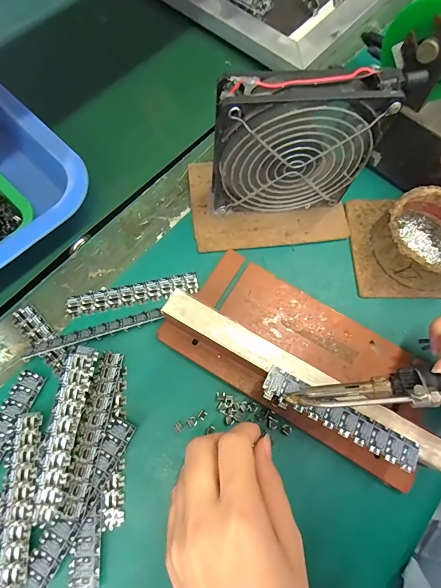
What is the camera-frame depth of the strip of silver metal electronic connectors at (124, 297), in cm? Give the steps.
Edges: (65, 307), (197, 281)
Real size parallel to the image plane ≈ 11.4 cm
Apparent size = √((197 − 65)² + (307 − 281)²) = 135 px
Focal length ≈ 340 px
Depth = focal length × real size ÷ apparent size = 340 × 11.4 ÷ 135 = 28.7 cm
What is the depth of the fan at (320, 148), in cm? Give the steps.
Edges: (216, 88), (427, 76)
Real size parallel to the image plane ≈ 16.6 cm
Apparent size = √((427 − 216)² + (88 − 76)²) = 211 px
Depth = focal length × real size ÷ apparent size = 340 × 16.6 ÷ 211 = 26.7 cm
